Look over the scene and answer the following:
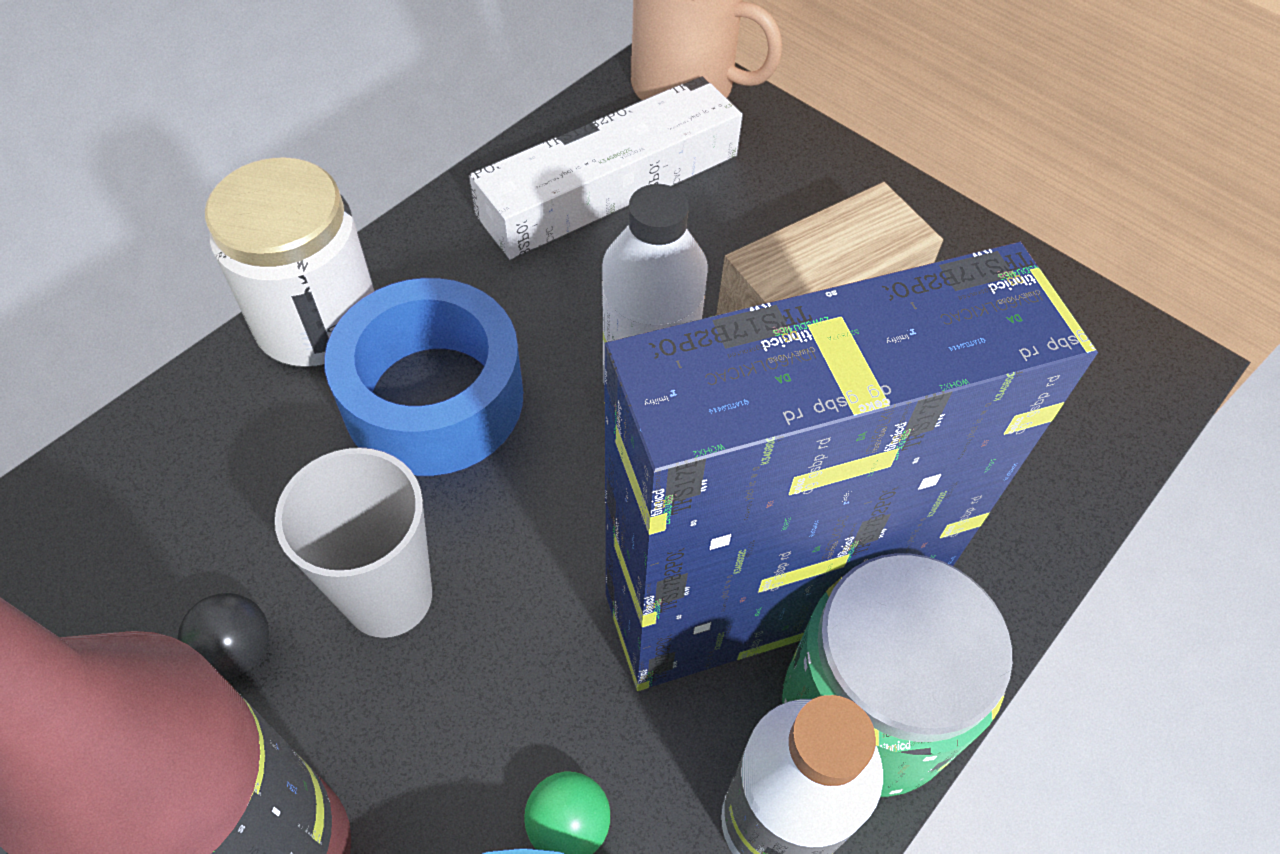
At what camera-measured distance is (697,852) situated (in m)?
0.485

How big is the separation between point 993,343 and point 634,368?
0.426ft

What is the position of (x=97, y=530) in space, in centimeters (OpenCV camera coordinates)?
(-30.2, 5.8, 56.7)

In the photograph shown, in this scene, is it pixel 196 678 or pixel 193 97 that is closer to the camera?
pixel 196 678

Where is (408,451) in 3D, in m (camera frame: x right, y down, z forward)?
(-0.129, 0.014, 0.569)

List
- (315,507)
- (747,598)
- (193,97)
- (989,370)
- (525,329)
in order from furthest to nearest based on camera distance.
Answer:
(193,97) > (525,329) > (315,507) > (747,598) > (989,370)

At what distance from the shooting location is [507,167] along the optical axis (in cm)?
67.3

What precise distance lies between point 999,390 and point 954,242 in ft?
1.196

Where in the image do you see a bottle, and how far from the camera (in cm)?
(804, 779), 38.0 cm

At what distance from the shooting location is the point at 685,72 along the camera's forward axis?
0.732 m

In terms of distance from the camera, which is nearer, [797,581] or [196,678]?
[196,678]

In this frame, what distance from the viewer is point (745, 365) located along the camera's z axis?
35.8cm

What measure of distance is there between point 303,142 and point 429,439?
1.538 metres

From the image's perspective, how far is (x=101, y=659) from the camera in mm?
292

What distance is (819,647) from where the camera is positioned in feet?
1.462

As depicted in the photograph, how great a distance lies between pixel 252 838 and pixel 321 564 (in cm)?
16.7

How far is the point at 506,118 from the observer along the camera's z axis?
195.4 cm

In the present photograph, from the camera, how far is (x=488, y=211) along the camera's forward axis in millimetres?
672
